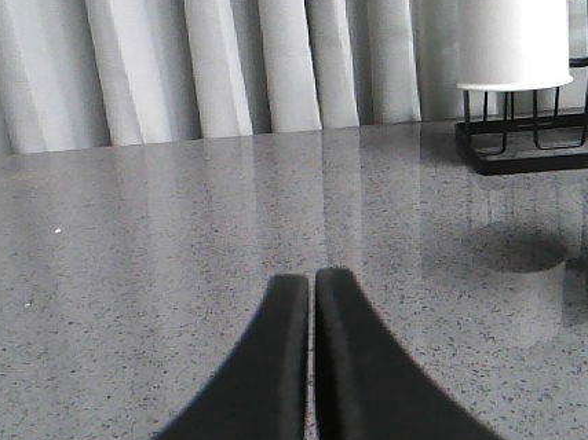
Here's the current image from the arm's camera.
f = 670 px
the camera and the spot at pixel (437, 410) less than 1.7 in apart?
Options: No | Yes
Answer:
No
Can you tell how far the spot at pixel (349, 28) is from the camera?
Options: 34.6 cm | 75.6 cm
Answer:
75.6 cm
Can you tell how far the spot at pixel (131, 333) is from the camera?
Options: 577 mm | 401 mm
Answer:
401 mm
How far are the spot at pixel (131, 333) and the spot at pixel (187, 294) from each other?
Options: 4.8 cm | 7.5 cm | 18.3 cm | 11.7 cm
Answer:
4.8 cm
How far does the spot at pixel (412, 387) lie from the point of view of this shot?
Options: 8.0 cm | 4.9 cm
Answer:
8.0 cm
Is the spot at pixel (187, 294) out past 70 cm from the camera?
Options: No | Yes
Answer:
No
